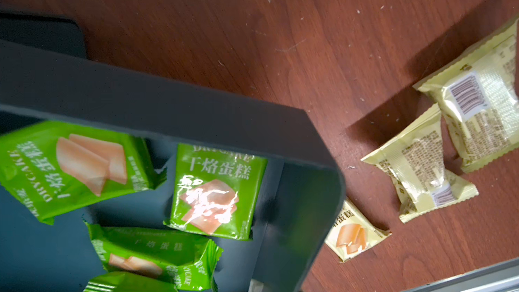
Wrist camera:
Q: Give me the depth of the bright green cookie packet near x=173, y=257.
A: 14.5 centimetres
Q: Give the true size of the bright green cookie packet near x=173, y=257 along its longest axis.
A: 7.6 centimetres
